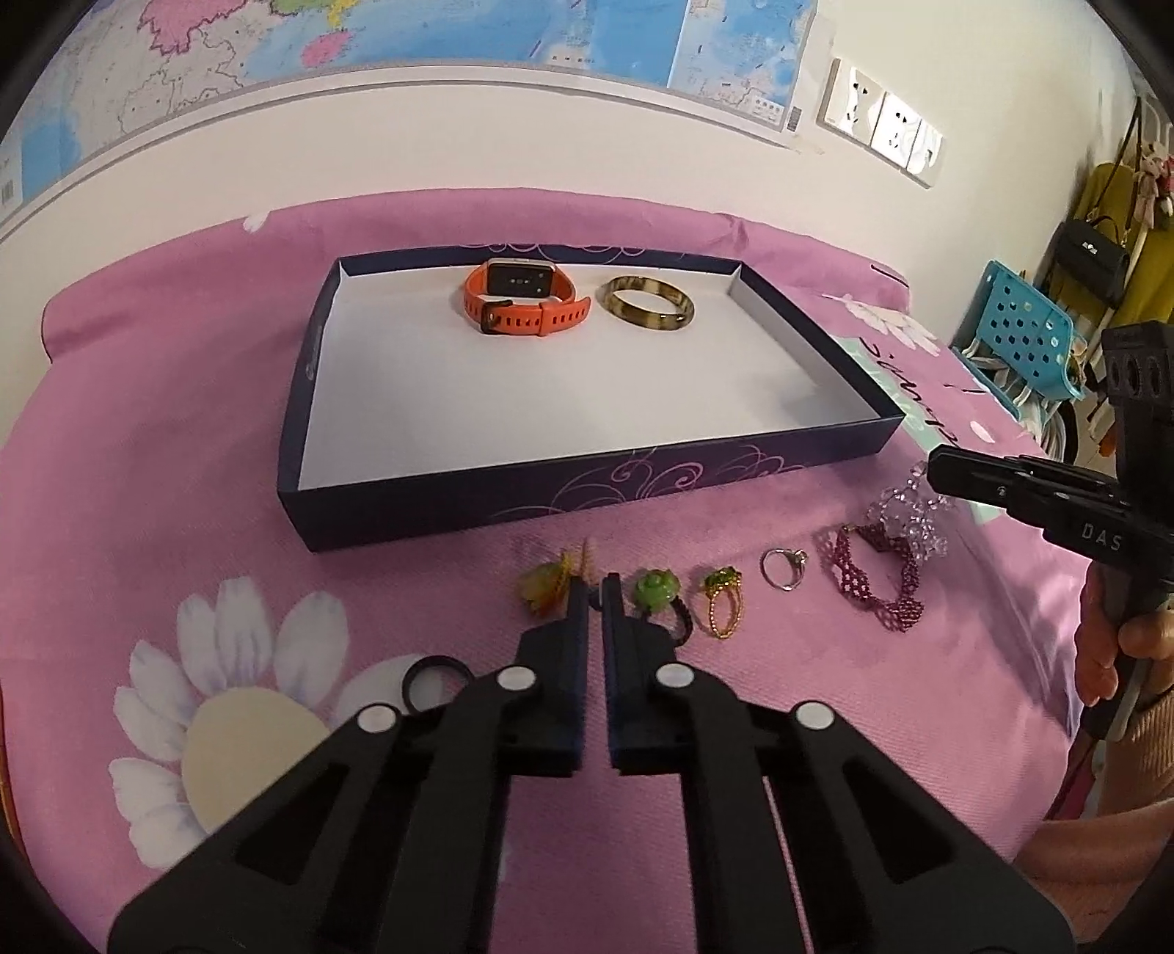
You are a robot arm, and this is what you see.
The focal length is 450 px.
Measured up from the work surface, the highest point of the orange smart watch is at 0.018 m.
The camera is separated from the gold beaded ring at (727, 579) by 0.149 m.
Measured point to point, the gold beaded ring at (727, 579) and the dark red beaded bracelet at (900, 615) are 0.092 m apart.
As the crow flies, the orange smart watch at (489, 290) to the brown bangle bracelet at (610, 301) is 0.077 m.
